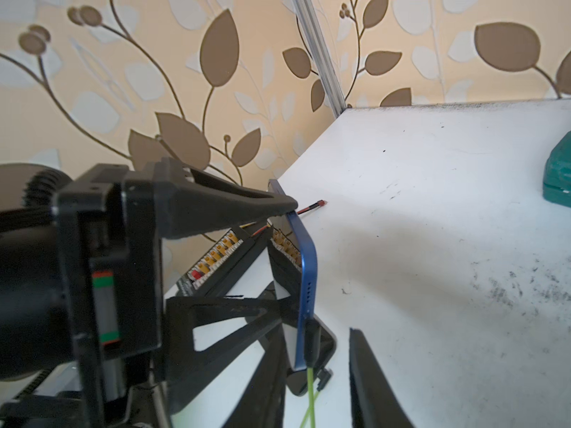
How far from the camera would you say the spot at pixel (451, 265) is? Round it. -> 27 cm.
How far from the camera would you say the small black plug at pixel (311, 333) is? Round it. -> 13 cm.
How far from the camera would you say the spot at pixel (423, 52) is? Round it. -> 46 cm.
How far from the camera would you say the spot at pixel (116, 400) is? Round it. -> 13 cm.
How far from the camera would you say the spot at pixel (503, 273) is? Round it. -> 24 cm.
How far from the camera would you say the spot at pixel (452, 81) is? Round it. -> 45 cm.
